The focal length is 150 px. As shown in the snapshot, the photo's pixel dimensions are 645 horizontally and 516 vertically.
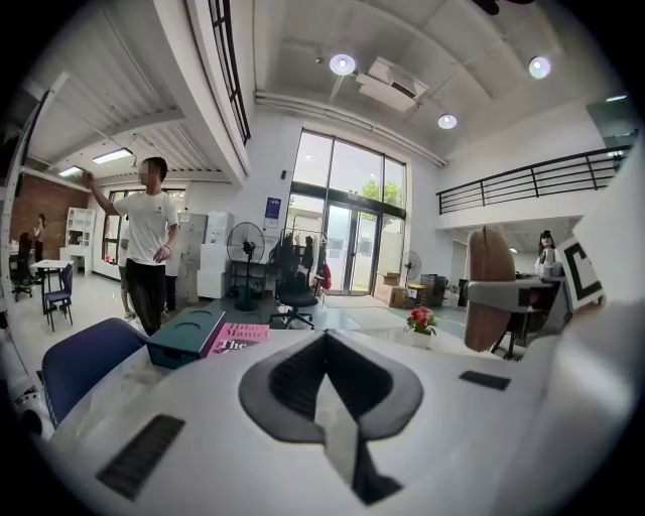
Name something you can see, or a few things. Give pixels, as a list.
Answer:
- case (490, 258)

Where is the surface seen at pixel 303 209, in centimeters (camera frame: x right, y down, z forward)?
(-46.5, -115.5, 356.0)

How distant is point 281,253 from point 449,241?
17.775 ft

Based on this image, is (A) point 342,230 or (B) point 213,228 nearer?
(B) point 213,228

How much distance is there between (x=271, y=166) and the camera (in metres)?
3.087

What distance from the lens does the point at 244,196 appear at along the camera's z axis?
2.934 meters

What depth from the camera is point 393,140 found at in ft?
11.963

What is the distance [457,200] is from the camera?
362.1 centimetres

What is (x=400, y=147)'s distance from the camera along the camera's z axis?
3967mm

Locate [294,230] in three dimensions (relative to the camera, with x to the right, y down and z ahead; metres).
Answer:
(-0.628, -0.590, 3.307)

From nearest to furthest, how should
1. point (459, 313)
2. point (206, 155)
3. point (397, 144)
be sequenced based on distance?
point (206, 155)
point (459, 313)
point (397, 144)

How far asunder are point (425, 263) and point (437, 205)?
2113mm

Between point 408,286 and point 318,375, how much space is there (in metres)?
4.179

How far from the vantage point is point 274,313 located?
2080 millimetres

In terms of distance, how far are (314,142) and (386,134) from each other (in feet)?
6.884

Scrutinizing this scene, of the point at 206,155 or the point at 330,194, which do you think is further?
the point at 330,194

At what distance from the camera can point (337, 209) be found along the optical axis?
386.9 centimetres

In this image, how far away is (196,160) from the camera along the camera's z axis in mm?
2169
